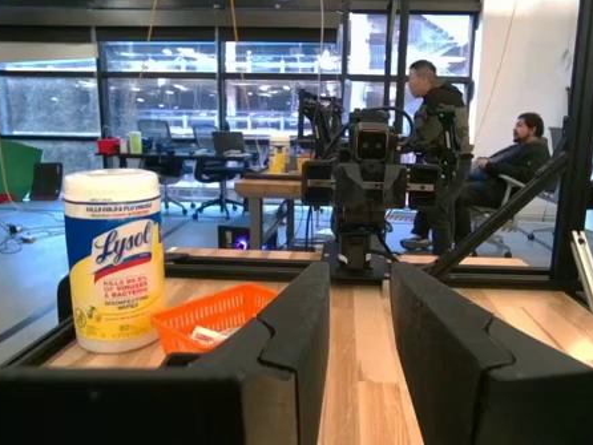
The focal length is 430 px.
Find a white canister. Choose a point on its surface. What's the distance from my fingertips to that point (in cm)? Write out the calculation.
Where the fingertips would meet: at (363, 285), depth ~ 11.0 cm
White canister: at (112, 197), depth ~ 49.3 cm
Ahead = object depth - fingertip depth = 49.3 - 11.0 = 38.3 cm
Right of the fingertips ~ -25.2 cm
Down from the fingertips ~ -3.4 cm
Total distance = sqrt(ahead**2 + right**2 + down**2) = sqrt(38.3**2 + (-25.2)**2 + (-3.4)**2) = 46.0 cm
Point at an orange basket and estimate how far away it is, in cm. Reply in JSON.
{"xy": [221, 311], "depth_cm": 57.3}
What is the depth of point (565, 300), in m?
0.712
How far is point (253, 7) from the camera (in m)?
4.493
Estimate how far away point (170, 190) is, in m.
4.697
